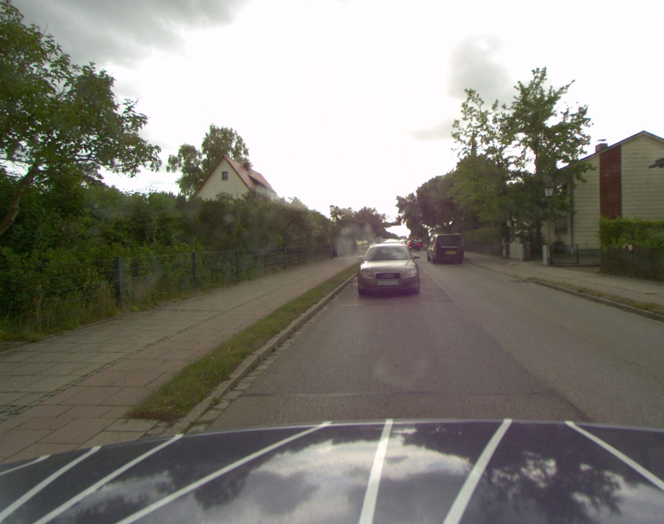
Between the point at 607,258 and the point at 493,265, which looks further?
the point at 493,265

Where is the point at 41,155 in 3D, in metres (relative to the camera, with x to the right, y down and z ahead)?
(-4.47, -1.71, 6.31)

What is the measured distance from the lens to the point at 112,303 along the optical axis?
24.1 feet

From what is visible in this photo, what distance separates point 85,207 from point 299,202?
1358 centimetres

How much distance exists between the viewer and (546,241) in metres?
27.1

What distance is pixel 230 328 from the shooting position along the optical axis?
6826mm

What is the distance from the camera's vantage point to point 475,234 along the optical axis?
1330 inches

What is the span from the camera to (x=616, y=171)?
69.4 feet

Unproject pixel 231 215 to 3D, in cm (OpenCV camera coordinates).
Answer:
(-340, -168, 1319)

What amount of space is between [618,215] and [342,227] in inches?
907

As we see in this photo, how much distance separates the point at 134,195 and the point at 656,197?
29.6 metres

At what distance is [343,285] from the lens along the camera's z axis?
12.3 meters

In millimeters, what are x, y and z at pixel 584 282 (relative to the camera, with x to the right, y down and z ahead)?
(8587, 730, 10681)

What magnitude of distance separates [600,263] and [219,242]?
45.6 feet

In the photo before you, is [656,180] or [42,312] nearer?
[42,312]

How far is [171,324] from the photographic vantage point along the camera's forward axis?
725 cm

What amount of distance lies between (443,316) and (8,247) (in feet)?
27.4

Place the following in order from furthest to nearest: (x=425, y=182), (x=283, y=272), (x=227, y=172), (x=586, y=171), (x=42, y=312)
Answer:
1. (x=425, y=182)
2. (x=227, y=172)
3. (x=586, y=171)
4. (x=283, y=272)
5. (x=42, y=312)

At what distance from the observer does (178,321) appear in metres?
7.49

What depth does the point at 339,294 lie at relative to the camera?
10904 millimetres

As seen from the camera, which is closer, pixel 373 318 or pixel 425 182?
pixel 373 318

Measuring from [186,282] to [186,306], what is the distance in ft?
4.03

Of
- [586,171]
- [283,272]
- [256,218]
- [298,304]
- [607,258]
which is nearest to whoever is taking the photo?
[298,304]
